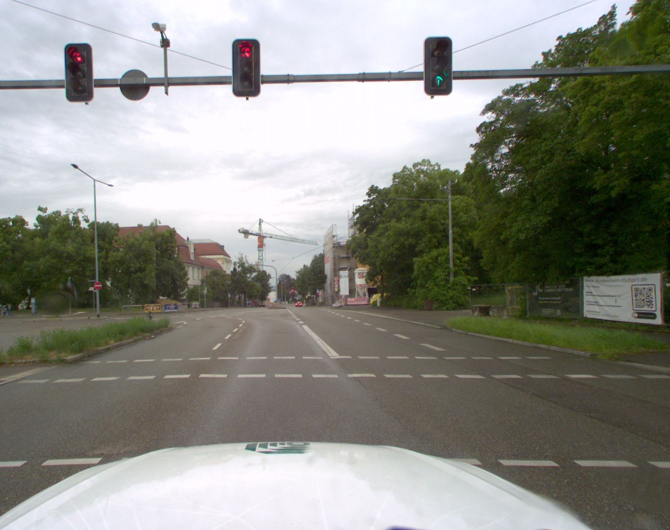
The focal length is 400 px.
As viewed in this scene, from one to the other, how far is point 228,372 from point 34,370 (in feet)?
15.2

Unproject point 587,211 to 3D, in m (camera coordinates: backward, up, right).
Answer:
(-17.58, 2.00, 9.70)

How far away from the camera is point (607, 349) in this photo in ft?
35.3

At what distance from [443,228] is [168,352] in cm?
3175

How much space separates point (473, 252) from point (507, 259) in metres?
21.7

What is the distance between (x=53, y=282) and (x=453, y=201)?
46.3 metres

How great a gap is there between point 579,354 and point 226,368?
8.79 m

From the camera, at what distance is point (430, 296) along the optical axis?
3547 cm

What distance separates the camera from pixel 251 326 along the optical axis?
62.6 ft

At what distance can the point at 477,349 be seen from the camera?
11894 millimetres

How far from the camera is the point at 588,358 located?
413 inches

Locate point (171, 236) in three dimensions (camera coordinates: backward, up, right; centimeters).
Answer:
(-5802, 432, -2531)

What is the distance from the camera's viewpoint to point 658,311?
15408 millimetres

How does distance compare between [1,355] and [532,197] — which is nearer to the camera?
[1,355]

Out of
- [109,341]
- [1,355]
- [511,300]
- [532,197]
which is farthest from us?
[511,300]

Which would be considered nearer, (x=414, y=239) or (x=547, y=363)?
(x=547, y=363)

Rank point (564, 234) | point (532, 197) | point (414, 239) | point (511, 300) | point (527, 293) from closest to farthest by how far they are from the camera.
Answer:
1. point (564, 234)
2. point (532, 197)
3. point (527, 293)
4. point (511, 300)
5. point (414, 239)

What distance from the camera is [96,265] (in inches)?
1862

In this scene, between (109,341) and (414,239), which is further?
(414,239)

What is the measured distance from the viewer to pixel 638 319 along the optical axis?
16.1 meters

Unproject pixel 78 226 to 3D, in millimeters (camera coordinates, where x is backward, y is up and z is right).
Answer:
(-46849, 5054, -33140)

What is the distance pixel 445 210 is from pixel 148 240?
3734 cm

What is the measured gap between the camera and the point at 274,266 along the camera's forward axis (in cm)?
5399
